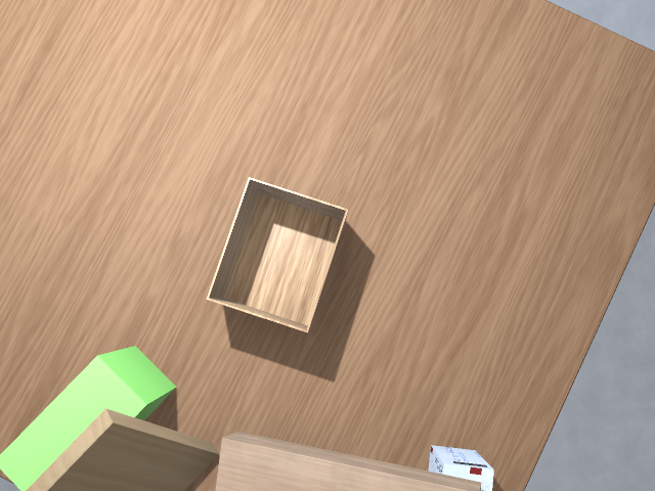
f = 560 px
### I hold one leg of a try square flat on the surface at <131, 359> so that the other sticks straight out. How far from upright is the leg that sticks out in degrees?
90

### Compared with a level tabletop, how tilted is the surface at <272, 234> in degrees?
0

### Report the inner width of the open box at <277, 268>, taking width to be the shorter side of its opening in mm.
94

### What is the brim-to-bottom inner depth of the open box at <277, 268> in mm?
74

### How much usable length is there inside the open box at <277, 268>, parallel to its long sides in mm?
116

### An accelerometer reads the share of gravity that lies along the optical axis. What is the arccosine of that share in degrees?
5

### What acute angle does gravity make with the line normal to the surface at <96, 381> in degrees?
0

